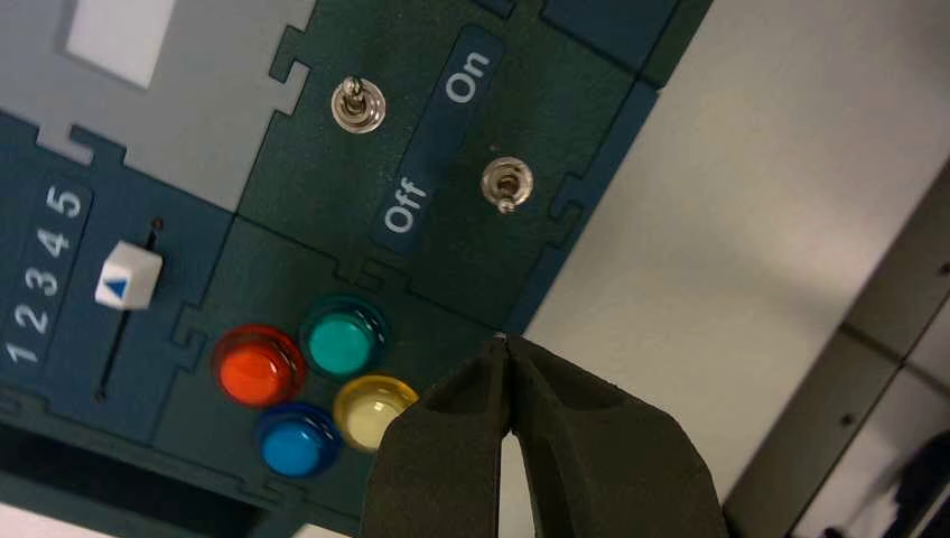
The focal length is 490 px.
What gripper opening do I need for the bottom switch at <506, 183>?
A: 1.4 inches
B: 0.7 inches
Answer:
B
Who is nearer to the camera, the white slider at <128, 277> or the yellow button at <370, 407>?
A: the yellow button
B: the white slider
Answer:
B
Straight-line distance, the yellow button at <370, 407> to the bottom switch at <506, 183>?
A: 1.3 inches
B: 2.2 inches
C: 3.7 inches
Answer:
C
